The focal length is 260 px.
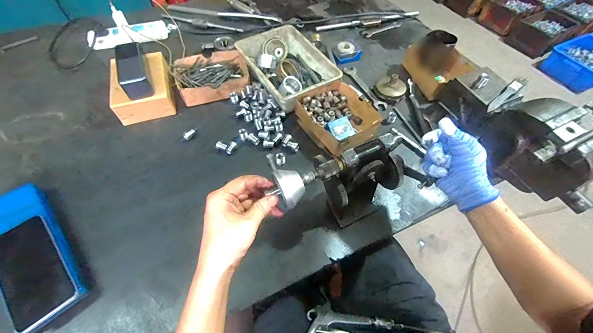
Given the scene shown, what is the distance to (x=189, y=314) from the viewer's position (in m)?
0.27

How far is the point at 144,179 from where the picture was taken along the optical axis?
0.52m

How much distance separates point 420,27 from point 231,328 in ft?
3.97

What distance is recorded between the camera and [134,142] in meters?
0.59

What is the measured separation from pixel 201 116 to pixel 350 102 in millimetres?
358

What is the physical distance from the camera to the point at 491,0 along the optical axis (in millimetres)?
2064

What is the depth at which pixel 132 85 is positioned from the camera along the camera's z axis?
1.770ft

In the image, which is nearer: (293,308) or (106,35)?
(293,308)

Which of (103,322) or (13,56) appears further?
(13,56)

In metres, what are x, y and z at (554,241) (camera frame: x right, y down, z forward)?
(1.139, 0.331, 1.155)

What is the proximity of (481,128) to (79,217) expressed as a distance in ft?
2.60

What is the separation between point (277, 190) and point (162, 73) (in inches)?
19.10

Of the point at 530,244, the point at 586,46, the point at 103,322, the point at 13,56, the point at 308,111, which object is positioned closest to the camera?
the point at 530,244

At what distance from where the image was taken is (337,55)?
0.74 m

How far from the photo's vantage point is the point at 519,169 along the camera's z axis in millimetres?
526

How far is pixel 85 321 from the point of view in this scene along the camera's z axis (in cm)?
38.6

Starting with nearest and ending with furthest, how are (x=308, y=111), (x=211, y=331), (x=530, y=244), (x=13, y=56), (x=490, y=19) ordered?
(x=211, y=331) < (x=530, y=244) < (x=308, y=111) < (x=13, y=56) < (x=490, y=19)

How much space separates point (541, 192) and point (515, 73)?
189.0cm

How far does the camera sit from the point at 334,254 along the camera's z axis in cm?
45.6

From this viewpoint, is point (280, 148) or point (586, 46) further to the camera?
point (586, 46)

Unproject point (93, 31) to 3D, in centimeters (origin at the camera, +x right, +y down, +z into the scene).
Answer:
(-55.4, -36.9, 71.6)

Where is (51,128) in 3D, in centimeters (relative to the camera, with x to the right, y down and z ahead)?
(-55.0, -8.5, 58.7)

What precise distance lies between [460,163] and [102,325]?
1.880 ft
